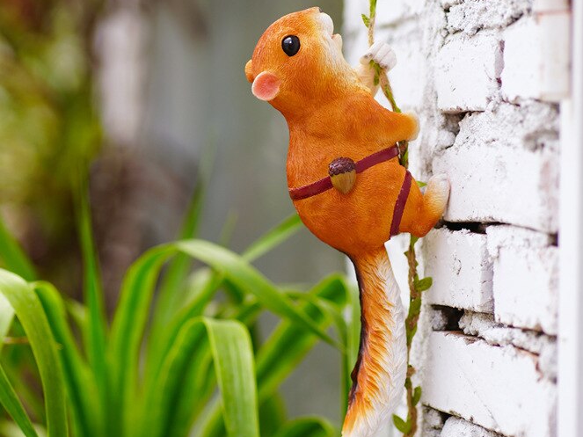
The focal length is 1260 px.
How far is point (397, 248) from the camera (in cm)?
88.1
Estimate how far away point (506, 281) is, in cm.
75.1
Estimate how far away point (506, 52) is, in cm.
74.8
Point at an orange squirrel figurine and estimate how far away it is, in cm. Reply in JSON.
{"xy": [350, 186], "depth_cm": 75.2}
